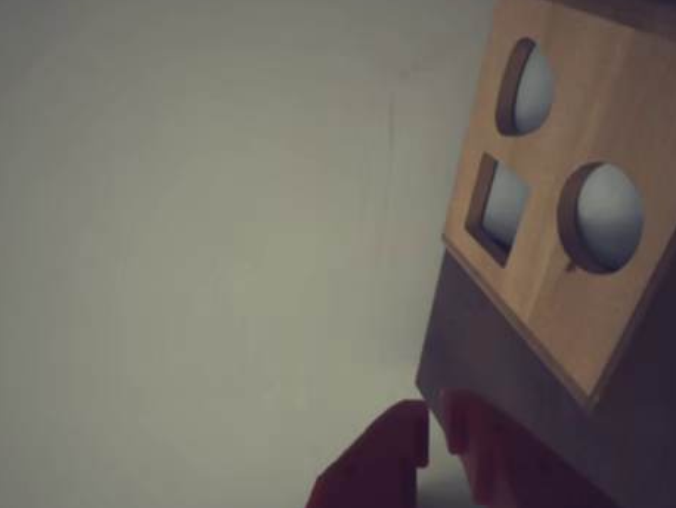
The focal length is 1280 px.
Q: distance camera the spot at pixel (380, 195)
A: 1.139 meters.
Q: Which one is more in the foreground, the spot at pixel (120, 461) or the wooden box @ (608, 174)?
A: The wooden box @ (608, 174).
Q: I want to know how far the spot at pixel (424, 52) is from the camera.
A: 1.106 meters.
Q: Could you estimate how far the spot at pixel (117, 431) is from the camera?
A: 1.144 meters.
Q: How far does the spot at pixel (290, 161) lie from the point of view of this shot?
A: 1.109 meters.
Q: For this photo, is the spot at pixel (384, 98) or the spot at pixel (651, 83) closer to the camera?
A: The spot at pixel (651, 83).
